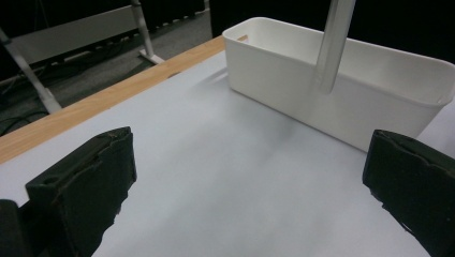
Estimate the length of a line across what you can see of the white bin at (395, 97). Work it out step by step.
True span ≈ 25.4 cm
Edges: (228, 63), (435, 113)
Span in the image = √((435 − 228)² + (113 − 63)²) = 213 px
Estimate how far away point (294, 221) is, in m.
0.233
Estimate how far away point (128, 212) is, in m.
0.246
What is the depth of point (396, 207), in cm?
7.6
